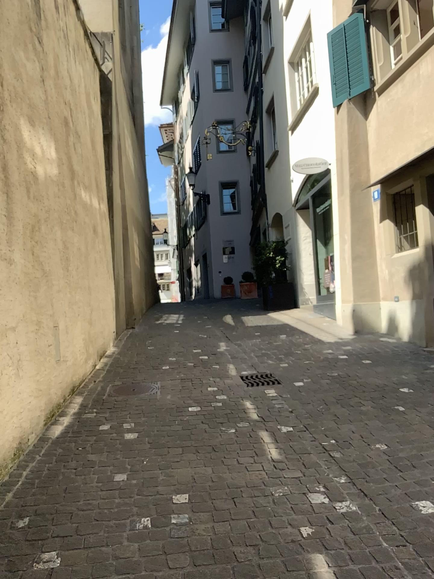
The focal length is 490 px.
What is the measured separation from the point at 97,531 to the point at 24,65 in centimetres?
368

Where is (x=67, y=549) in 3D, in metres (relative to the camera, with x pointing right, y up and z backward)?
(-0.68, -1.18, -2.19)

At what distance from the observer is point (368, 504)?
8.42 feet

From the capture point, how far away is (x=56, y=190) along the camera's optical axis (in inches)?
185

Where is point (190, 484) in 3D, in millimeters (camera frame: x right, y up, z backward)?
(-160, -1123, -2783)

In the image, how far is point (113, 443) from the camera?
3402 millimetres

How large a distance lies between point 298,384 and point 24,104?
350 cm

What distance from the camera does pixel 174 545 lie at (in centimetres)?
221

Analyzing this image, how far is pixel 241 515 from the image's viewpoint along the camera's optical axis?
2447mm

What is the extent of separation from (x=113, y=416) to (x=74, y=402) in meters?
0.51

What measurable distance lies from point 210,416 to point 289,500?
143 cm

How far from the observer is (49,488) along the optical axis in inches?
109

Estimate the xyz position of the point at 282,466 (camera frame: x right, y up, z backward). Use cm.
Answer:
(40, -111, -303)

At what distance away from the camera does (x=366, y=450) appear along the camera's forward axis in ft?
10.6

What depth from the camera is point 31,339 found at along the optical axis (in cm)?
358

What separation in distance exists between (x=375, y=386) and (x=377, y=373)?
0.46 meters

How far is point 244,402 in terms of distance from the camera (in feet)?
14.2
